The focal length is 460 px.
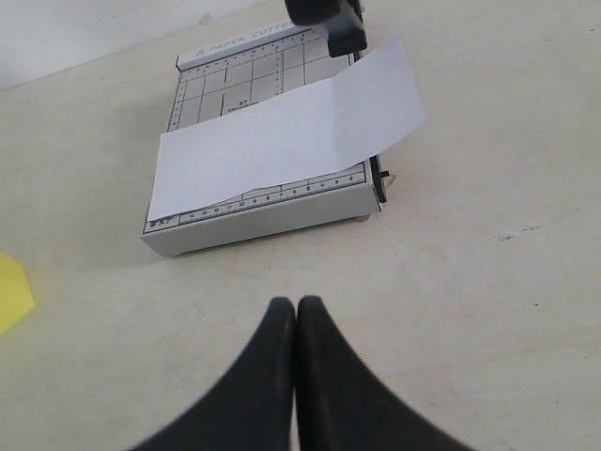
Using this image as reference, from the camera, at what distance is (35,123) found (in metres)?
0.595

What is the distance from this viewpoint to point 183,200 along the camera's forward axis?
0.353 m

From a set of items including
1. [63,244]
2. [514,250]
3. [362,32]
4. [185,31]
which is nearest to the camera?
[362,32]

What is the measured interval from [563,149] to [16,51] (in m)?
0.678

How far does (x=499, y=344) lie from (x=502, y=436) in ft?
0.150

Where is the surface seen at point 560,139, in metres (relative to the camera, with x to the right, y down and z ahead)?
(0.179, -0.041, 0.318)

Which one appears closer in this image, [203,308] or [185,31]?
[203,308]

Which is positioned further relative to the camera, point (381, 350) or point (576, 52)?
point (576, 52)

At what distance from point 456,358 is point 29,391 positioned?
0.990 ft

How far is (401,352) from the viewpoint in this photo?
0.884 feet

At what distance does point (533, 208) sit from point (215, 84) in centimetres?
29.0

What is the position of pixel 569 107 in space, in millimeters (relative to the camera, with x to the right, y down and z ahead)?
(193, -65, 331)

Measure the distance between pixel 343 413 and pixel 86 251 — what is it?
1.301ft

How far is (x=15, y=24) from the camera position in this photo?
2.021ft

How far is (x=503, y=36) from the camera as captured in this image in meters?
0.398

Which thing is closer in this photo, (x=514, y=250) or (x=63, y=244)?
(x=514, y=250)

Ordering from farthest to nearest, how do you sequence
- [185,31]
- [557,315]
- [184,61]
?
[185,31]
[184,61]
[557,315]

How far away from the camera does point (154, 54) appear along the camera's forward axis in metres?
0.598

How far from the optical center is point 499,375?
0.246 m

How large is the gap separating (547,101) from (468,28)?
117 millimetres

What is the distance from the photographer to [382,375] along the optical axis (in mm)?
265

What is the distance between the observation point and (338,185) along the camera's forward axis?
31.0 cm

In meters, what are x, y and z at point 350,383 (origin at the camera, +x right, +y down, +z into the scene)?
(0.009, 0.031, 0.078)
